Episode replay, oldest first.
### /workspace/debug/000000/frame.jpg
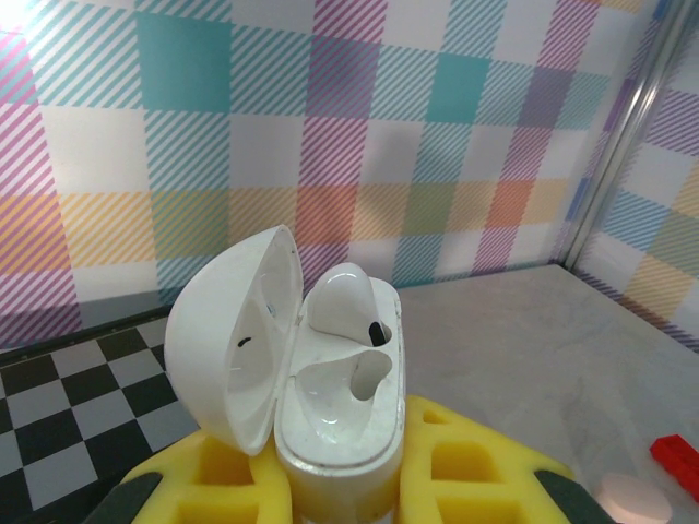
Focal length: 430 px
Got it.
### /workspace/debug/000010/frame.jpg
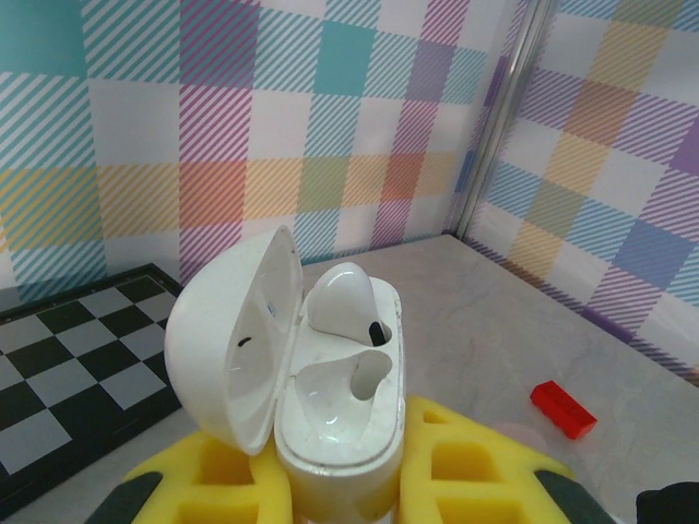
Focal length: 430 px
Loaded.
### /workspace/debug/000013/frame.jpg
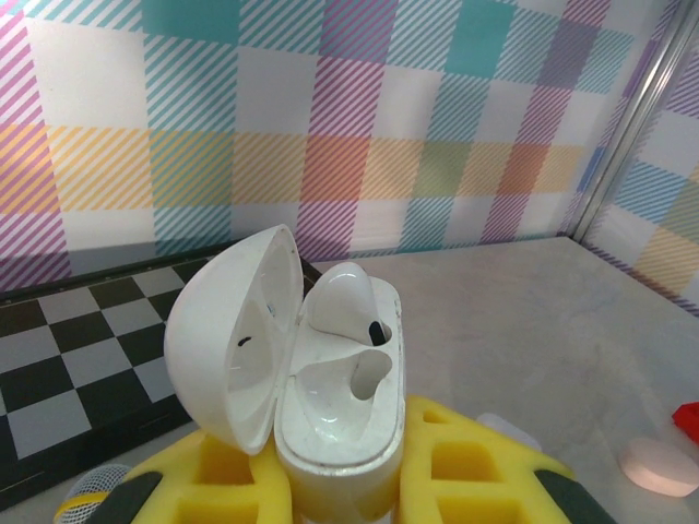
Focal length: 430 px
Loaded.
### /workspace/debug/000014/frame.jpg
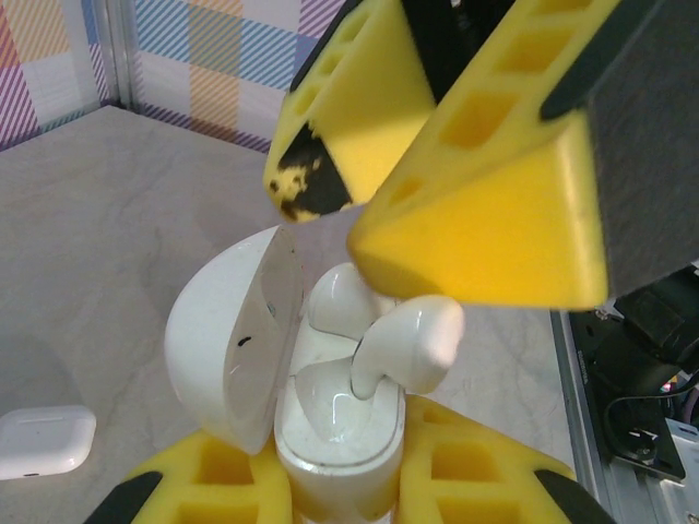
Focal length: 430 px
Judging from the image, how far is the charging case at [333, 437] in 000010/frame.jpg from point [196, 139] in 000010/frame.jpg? 50.0 cm.
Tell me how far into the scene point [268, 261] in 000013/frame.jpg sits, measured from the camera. 7.9 cm.
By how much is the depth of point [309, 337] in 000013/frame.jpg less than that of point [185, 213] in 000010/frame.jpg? 45.8 cm.
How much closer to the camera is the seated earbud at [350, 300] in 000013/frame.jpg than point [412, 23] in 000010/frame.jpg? 53.1 cm.
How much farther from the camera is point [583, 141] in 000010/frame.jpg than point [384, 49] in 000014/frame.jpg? 62.4 cm.
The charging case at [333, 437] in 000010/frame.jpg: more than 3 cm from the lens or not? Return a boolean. True
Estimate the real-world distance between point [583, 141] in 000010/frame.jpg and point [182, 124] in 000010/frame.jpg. 65.0 cm.
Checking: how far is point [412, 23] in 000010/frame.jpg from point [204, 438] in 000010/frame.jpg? 66.7 cm.
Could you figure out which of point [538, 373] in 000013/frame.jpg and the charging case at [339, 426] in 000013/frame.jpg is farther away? Point [538, 373] in 000013/frame.jpg.
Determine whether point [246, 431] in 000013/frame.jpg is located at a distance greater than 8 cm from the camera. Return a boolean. False
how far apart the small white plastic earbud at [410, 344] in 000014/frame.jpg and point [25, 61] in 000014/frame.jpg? 71.5 cm.
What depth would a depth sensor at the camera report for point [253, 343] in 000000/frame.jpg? 6.8 cm.
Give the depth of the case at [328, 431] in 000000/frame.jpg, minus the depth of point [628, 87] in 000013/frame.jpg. -66.0 cm.
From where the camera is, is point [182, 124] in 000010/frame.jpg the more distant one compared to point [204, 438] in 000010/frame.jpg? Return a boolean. True
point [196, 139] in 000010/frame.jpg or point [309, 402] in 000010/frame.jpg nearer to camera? Point [309, 402] in 000010/frame.jpg.
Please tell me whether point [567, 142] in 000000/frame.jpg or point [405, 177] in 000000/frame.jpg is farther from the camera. Point [567, 142] in 000000/frame.jpg.
